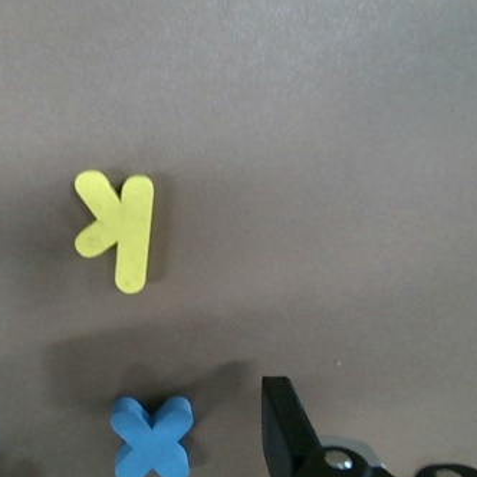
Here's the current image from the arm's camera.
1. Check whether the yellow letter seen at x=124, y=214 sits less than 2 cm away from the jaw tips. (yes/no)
No
